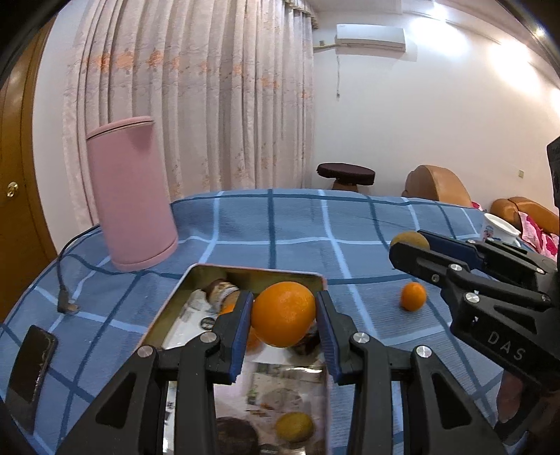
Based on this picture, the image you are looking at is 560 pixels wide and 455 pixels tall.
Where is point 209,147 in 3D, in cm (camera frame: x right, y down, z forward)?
(-43.4, -56.4, 115.8)

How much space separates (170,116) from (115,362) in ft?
3.600

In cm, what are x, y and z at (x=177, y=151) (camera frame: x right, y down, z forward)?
(-55.2, -47.9, 97.5)

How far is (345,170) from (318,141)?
0.716 m

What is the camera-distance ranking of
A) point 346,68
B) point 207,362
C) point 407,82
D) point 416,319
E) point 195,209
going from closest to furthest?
point 207,362 < point 416,319 < point 195,209 < point 407,82 < point 346,68

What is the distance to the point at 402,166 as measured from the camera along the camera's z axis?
2165 mm

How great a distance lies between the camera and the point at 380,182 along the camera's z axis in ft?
7.778

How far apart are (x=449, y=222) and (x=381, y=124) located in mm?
2236

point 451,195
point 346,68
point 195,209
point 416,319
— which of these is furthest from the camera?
point 346,68

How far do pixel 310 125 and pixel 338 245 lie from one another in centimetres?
231.6

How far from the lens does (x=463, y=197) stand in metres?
1.010

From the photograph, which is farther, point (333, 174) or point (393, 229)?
point (333, 174)

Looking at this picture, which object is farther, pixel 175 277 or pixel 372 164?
pixel 372 164

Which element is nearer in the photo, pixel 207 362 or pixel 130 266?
pixel 207 362

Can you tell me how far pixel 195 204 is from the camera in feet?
1.309

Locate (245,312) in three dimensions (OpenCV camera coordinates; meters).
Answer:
(-0.017, 0.034, 0.099)

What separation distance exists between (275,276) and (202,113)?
1.162 meters

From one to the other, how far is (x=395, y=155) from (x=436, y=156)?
0.530 meters

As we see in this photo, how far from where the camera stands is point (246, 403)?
137 millimetres

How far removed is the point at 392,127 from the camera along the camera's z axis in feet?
6.587

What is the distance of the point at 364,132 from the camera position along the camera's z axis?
218.1 cm

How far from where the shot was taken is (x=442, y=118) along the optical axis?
1642 mm

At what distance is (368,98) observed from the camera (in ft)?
6.419
